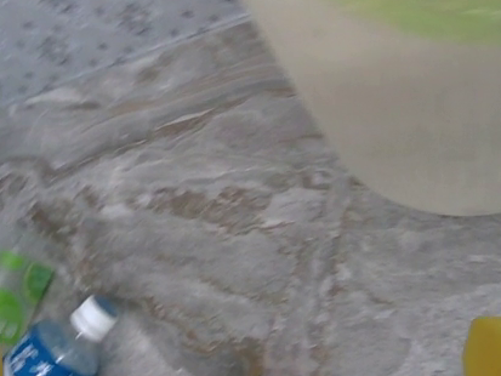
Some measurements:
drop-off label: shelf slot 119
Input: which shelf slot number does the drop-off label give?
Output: slot 119
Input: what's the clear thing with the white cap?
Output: a plastic bottle
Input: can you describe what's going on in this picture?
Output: it's a slightly blurry view of a grey and brown marble-patterned surface. a couple of items with blue and green colouring sit at the lower left, and a big pale beige shape with a rounded corner covers the upper right. there's a bit of yellow at the right edge and a light patterned area in the top left.
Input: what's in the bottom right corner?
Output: it's part of a plain yellow object, mostly cut off by the edge of the picture.
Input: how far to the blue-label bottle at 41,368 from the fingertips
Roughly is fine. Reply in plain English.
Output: Around 30 centimetres, I'd say.
